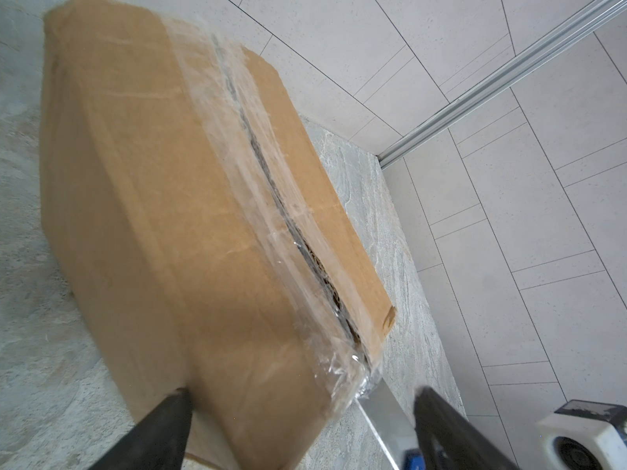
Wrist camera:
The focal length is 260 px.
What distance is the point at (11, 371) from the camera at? 5.9 in.
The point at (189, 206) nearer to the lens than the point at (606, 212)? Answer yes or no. Yes.
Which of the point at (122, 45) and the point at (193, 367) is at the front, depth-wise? The point at (193, 367).
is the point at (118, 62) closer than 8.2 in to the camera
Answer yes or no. Yes.
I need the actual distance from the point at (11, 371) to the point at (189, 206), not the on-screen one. 6.8 in.
